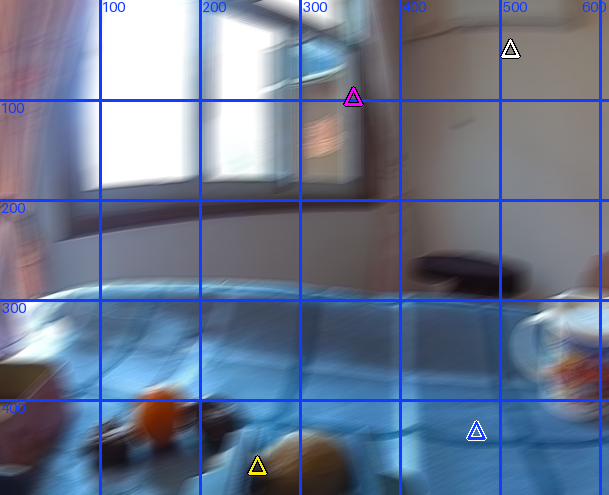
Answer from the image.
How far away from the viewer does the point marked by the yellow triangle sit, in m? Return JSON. {"estimate_m": 0.098}
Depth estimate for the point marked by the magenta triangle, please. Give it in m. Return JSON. {"estimate_m": 2.298}
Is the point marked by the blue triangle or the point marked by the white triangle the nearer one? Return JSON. {"estimate": "point marked by the blue triangle"}
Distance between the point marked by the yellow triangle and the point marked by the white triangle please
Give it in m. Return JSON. {"estimate_m": 2.703}
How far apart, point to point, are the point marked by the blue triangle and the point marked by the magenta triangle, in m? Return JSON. {"estimate_m": 2.304}
